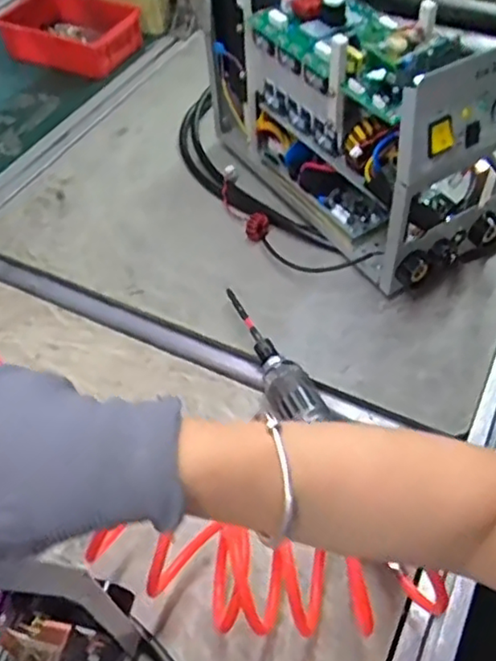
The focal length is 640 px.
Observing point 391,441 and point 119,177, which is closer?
point 391,441

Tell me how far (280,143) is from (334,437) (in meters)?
0.537

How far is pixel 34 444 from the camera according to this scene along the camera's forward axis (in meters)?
0.247

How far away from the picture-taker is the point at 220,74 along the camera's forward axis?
0.766 m

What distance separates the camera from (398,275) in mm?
635

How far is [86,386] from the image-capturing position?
0.630 metres

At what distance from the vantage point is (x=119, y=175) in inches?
32.17

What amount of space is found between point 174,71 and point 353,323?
57.0 cm

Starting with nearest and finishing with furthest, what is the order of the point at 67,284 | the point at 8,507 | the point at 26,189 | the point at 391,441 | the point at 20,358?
the point at 8,507
the point at 391,441
the point at 20,358
the point at 67,284
the point at 26,189

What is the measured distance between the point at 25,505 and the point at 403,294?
0.481m

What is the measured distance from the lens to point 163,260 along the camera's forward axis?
72.0 centimetres

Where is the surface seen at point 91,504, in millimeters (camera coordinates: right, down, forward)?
(-60, 67, 250)

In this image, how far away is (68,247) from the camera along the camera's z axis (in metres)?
0.743

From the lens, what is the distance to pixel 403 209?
0.571m

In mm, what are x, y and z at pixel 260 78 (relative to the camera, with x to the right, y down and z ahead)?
(15, -292, 724)

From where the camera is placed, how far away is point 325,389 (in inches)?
24.02

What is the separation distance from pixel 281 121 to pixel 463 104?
0.242 metres

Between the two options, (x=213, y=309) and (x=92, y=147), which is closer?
(x=213, y=309)

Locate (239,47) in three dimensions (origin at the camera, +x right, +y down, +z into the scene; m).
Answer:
(-0.009, -0.324, 0.716)

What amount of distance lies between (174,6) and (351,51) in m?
0.607

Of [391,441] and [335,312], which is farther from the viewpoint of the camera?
[335,312]

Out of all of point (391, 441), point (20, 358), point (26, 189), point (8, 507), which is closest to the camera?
point (8, 507)

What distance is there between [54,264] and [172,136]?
0.263m
